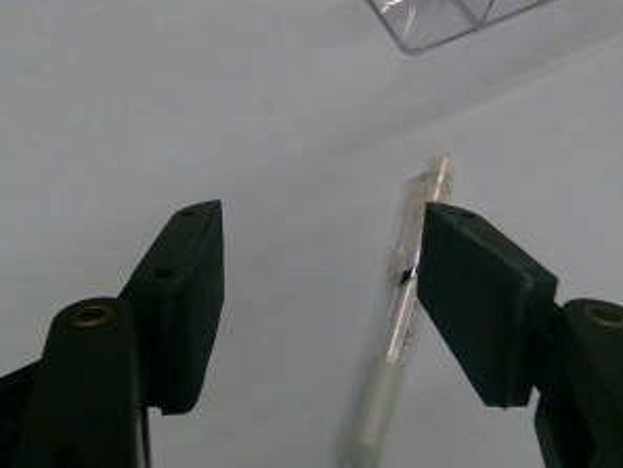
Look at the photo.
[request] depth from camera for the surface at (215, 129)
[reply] 8.7 inches
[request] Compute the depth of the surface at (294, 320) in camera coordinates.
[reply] 7.5 inches
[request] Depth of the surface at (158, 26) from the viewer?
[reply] 9.6 inches
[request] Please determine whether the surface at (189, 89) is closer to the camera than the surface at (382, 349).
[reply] No
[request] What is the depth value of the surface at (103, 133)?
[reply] 8.7 inches
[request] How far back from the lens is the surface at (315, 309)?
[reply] 7.5 inches
